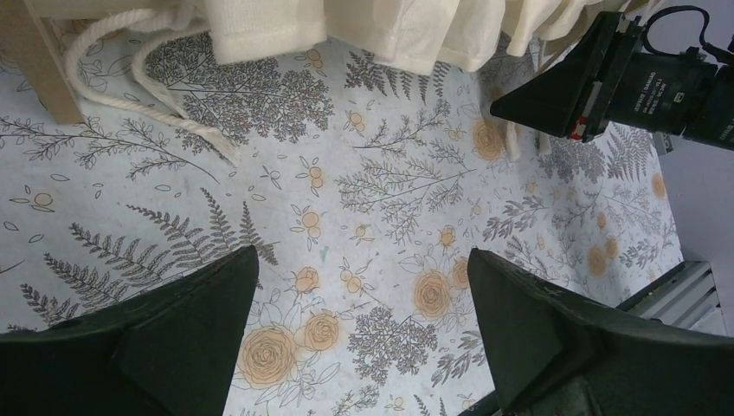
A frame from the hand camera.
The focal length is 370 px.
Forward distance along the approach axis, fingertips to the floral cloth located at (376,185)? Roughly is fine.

The remaining forward travel before the fingers are even with the floral cloth located at (376,185) is 14 centimeters.

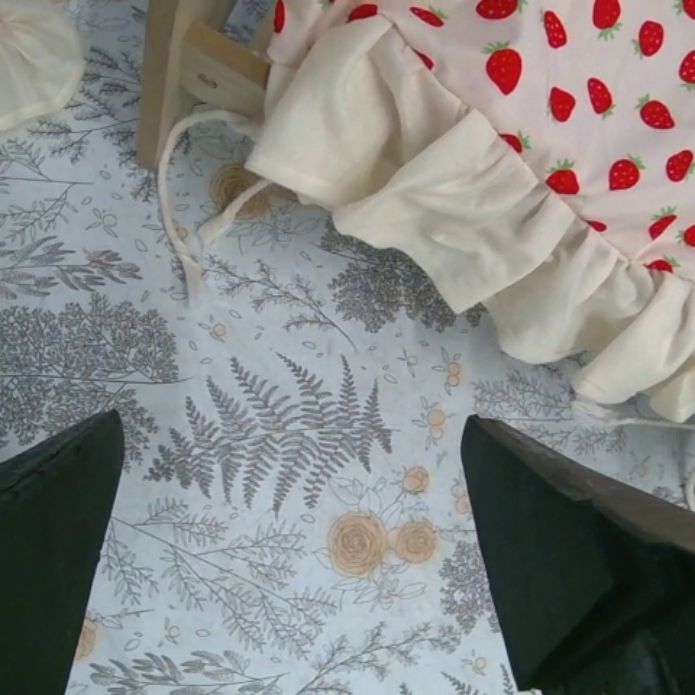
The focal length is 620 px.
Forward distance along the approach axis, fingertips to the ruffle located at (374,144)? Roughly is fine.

The remaining forward travel before the fingers are even with the ruffle located at (374,144) is 15 centimeters.

